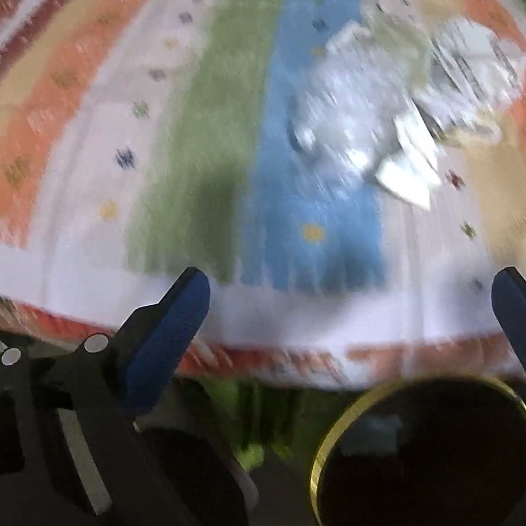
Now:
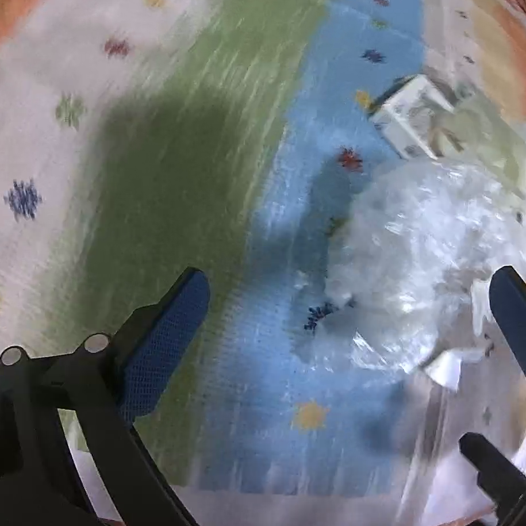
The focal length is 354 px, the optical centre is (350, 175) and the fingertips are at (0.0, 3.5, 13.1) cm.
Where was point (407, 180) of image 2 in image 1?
[324, 69]
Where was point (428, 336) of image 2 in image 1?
[366, 152]
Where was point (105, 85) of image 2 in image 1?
[158, 93]
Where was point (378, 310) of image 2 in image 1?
[330, 146]
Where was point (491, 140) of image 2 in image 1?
[403, 42]
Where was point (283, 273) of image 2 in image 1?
[282, 150]
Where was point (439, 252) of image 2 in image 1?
[355, 101]
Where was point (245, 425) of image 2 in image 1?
[268, 238]
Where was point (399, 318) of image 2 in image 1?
[340, 143]
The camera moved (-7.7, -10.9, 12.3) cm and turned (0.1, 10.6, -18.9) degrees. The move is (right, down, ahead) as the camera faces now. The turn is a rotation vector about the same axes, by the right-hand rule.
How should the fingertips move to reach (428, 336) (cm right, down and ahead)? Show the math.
Same point in image 1: (366, 152)
Lens distortion: too large to triangulate
Depth ≈ 17.1 cm
Right of the camera ≈ 4.2 cm
Down from the camera ≈ 8.5 cm
Offset = (right, down, depth) - fingertips = (4.2, 8.5, 17.1) - (0.0, 3.5, 13.1) = (4.2, 5.0, 4.0) cm
Is that point where the fingertips would close? no
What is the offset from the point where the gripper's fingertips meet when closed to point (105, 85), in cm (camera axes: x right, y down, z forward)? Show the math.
Same point in image 1: (158, 93)
Lens distortion: too large to triangulate
Depth ≈ 17.8 cm
Right of the camera ≈ -15.4 cm
Down from the camera ≈ -5.7 cm
Offset = (right, down, depth) - fingertips = (-15.4, -5.7, 17.8) - (0.0, 3.5, 13.1) = (-15.4, -9.2, 4.7) cm
Is that point where the fingertips would close? no
